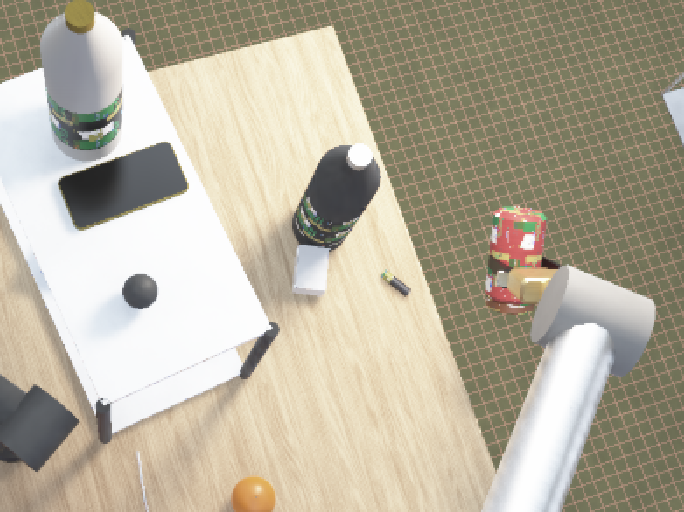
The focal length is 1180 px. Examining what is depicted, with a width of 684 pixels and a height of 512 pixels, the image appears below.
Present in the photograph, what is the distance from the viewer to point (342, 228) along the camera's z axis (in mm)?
1679

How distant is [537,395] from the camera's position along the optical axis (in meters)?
1.290

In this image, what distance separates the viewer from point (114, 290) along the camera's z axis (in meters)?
1.405

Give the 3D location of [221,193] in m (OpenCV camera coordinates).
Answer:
(-0.185, -0.097, 1.795)

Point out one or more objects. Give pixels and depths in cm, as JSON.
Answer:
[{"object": "bottle", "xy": [84, 81], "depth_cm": 121.8}, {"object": "jar", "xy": [515, 252], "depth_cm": 161.6}, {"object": "box", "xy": [310, 269], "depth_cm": 175.3}]

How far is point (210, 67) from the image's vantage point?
6.063ft

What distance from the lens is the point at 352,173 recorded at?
1538 mm

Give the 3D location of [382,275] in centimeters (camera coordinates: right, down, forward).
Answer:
(6.1, 2.9, 179.5)

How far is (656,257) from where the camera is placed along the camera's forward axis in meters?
2.862

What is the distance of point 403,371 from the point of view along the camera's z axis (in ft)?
5.817

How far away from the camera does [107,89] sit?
1259mm
